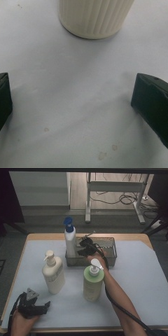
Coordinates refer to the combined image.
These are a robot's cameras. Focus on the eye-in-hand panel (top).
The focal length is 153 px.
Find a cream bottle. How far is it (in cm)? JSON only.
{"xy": [96, 17], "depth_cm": 10.7}
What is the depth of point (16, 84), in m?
0.109
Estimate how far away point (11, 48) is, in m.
0.121
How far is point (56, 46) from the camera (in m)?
0.122
